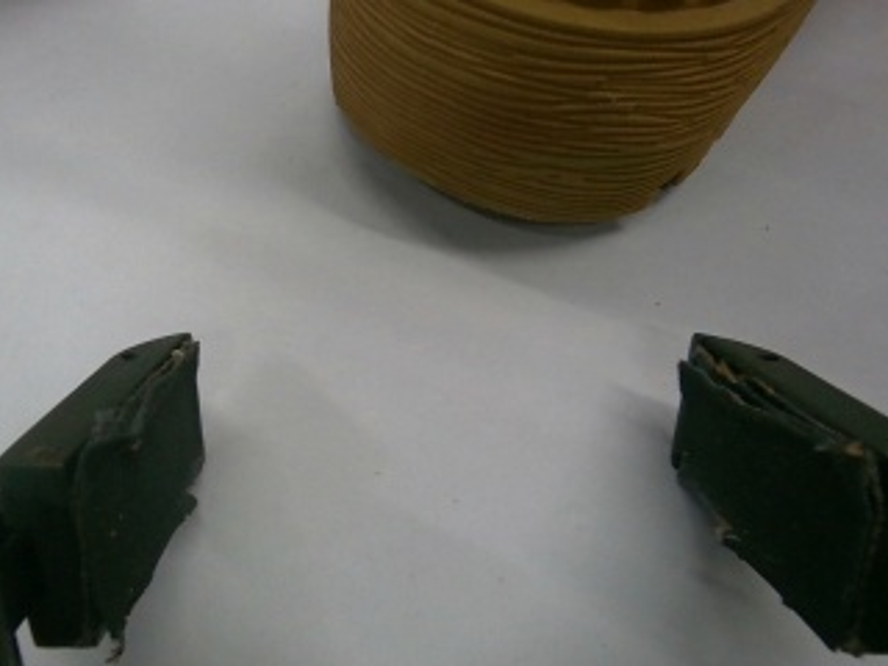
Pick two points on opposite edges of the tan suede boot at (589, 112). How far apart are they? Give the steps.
Actual span ≈ 7.3 cm
Edge pixels: (345, 112), (736, 112)
Span in pixels = 736 - 345 = 391 px
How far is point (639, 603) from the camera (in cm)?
9.2
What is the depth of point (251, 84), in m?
0.147
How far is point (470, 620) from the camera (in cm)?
9.1
